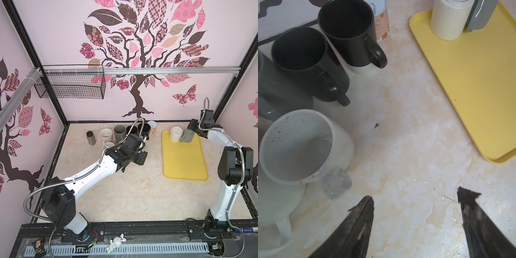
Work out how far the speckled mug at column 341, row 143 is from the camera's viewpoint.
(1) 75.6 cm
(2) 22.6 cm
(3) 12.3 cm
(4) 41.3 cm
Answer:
2
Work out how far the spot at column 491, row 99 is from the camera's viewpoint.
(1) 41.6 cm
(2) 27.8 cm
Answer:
2
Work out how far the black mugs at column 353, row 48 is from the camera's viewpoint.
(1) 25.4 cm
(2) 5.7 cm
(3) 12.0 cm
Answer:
1
